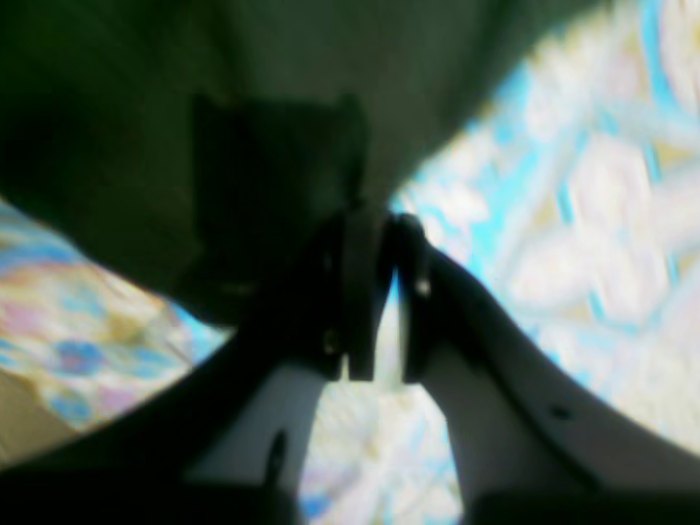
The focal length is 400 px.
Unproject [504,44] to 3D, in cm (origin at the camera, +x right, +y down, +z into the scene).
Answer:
(4.5, -6.4, 11.4)

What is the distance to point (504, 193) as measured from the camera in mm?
134

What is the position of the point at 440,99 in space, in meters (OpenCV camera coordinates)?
(0.028, -0.049, 0.119)

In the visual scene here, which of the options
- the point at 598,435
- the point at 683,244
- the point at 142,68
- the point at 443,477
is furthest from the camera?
the point at 443,477

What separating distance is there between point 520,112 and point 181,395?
0.397ft

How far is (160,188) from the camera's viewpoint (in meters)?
0.123

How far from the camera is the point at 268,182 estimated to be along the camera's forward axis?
0.410 feet

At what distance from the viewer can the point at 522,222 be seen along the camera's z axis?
5.47 inches

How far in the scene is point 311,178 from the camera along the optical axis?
4.95 inches

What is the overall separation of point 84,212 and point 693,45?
19.5cm

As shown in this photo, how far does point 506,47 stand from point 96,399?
18.4 cm

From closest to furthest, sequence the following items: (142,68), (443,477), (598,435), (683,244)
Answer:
1. (598,435)
2. (142,68)
3. (683,244)
4. (443,477)

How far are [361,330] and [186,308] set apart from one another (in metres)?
0.074

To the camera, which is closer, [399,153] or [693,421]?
[399,153]

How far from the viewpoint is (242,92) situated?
0.114 meters

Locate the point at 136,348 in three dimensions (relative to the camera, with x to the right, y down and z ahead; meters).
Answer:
(-0.074, 0.030, 0.146)

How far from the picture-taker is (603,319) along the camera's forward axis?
0.524 ft

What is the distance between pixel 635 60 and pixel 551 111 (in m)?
0.030

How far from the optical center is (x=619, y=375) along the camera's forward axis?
174 mm

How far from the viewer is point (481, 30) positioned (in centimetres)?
11.2

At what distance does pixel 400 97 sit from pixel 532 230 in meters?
0.067

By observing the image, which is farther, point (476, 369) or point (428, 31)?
point (428, 31)
